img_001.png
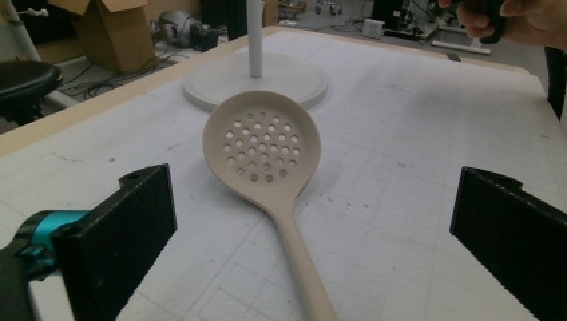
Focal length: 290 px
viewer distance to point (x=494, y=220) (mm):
78
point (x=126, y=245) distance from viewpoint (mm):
67
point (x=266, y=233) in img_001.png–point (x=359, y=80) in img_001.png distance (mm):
330
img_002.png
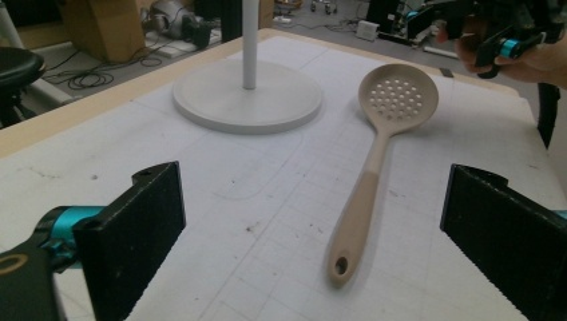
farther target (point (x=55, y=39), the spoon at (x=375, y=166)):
point (x=55, y=39)
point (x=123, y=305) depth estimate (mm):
63
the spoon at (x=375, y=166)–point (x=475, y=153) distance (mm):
156
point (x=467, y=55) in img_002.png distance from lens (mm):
353
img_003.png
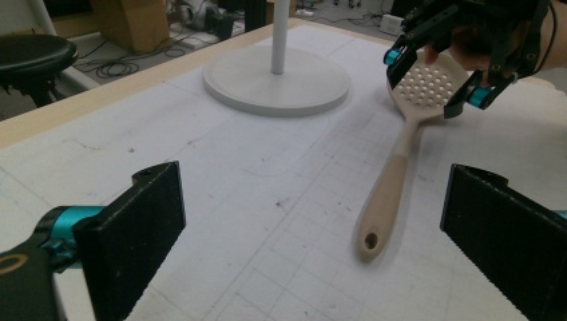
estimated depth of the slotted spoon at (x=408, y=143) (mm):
312
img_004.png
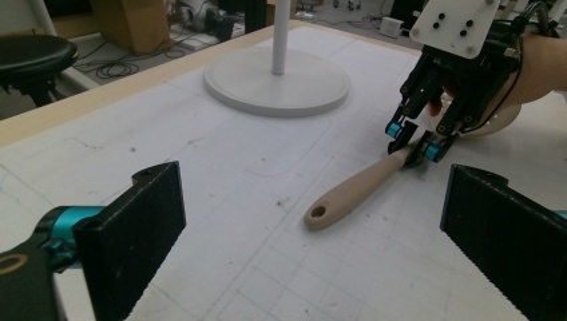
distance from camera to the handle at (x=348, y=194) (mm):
236
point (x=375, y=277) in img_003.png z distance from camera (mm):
200
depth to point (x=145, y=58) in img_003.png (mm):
1915
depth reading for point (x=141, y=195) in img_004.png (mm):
71
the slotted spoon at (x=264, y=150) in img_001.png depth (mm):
258
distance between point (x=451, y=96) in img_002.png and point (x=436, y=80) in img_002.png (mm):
64
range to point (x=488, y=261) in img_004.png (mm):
75
